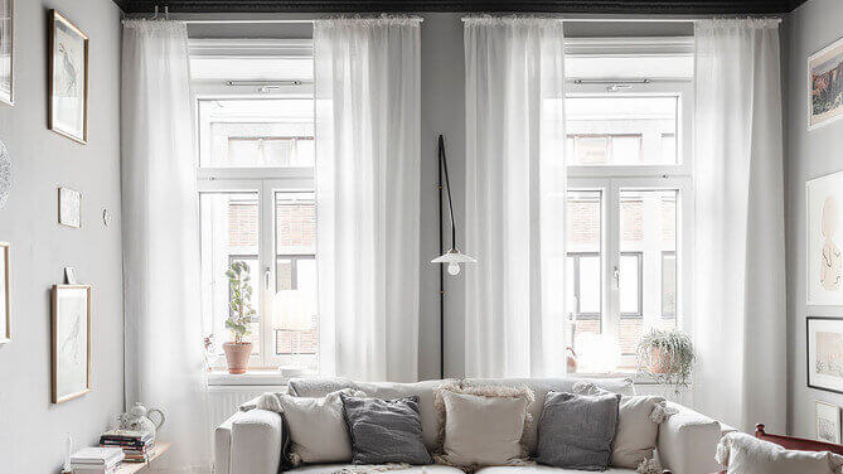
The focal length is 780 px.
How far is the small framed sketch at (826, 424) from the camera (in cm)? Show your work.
Edges: (828, 402), (828, 442)
Actual span ≈ 22.9 cm
Span in pixels = 442 − 402 = 40 px
Depth = focal length × actual span ÷ span in pixels = 780 × 22.9 ÷ 40 = 446.6 cm
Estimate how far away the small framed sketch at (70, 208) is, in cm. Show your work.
Edges: (70, 188), (69, 227)
Actual span ≈ 20.5 cm
Span in pixels = √((70 − 69)² + (227 − 188)²) = 39 px
Depth = focal length × actual span ÷ span in pixels = 780 × 20.5 ÷ 39 = 410.0 cm
